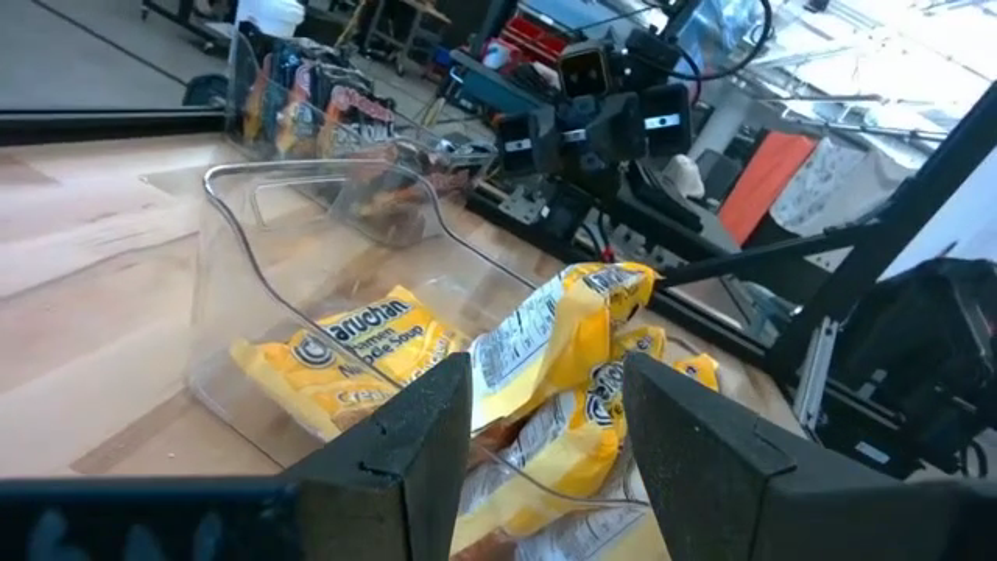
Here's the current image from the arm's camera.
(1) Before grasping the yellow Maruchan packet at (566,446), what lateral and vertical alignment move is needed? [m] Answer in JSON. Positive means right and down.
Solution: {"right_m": 0.013, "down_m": 0.062}
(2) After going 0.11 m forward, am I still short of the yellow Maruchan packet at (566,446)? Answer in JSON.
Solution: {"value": false}
